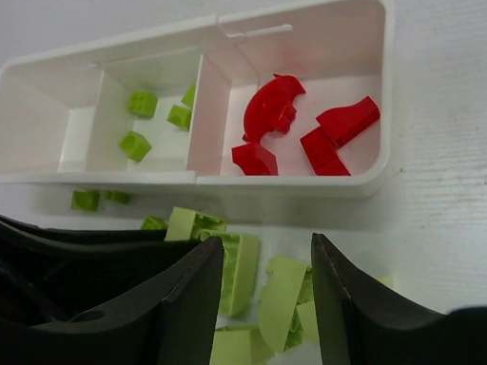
Q: To separate the small green brick at (151,222) from the gripper, is it good advice to move the small green brick at (151,222) toward the camera image's left?
A: yes
Q: To slide the small green brick at (151,222) toward the centre of the photo, which side of it should I push, right or left?
A: left
Q: If someone wants the gripper to touch the tiny green lego at (135,144), which way, left or right, should they move it in the camera's view?
A: left
Q: Shifting the gripper to the camera's right: is that moving closer to the tiny green lego at (135,144)?
A: no
